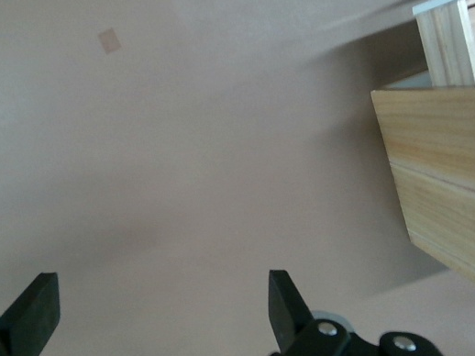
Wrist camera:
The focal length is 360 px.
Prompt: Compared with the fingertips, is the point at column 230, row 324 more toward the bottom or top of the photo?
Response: Bottom.

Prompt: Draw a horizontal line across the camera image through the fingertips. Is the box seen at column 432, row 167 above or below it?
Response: Above.

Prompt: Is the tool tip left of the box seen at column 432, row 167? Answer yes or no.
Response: Yes.

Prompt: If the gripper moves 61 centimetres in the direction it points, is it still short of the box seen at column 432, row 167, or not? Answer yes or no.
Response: No.

